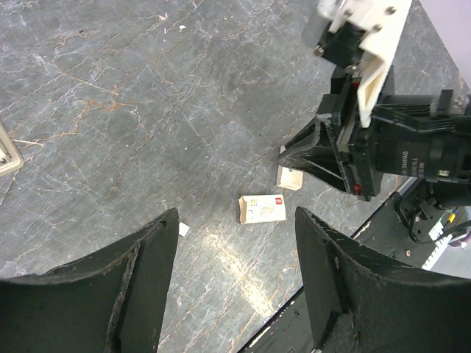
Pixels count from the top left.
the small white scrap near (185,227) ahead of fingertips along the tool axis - 7.8cm.
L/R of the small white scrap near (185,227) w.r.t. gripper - Left.
